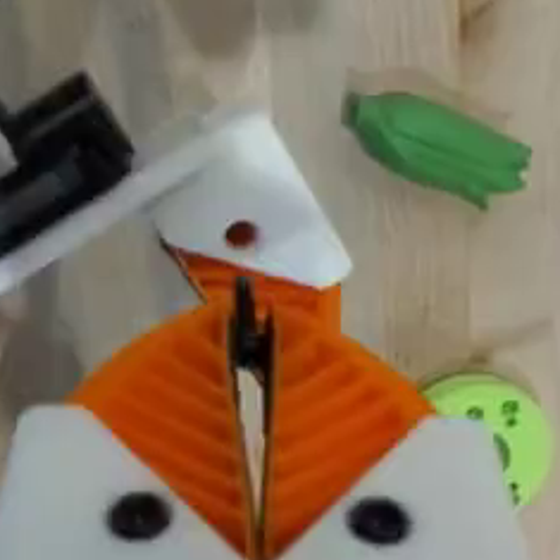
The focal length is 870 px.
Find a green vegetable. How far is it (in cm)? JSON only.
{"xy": [430, 141], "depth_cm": 38.7}
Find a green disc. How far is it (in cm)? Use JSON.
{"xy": [473, 396], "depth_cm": 45.0}
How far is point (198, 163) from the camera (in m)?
0.215
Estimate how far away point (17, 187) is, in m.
0.202
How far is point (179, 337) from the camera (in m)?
0.179
